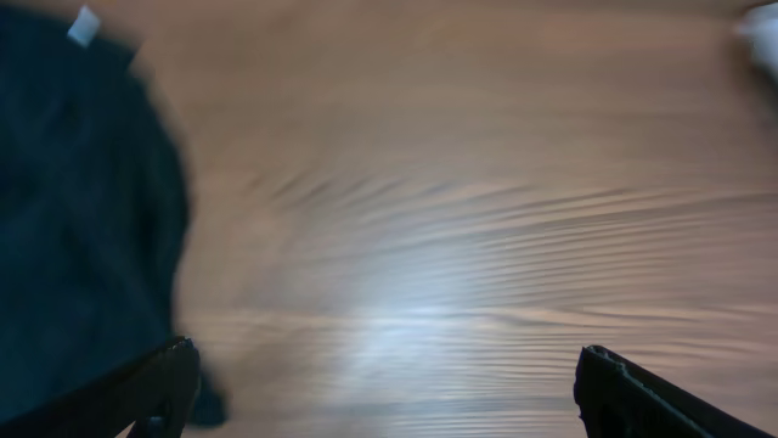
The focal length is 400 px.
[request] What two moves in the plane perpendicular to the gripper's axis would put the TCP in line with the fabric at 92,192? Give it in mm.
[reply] 223 millimetres left / 39 millimetres down
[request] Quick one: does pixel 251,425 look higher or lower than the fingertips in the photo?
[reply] lower
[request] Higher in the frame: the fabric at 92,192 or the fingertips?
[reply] the fabric at 92,192
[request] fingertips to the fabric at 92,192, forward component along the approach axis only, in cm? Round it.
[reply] 20 centimetres
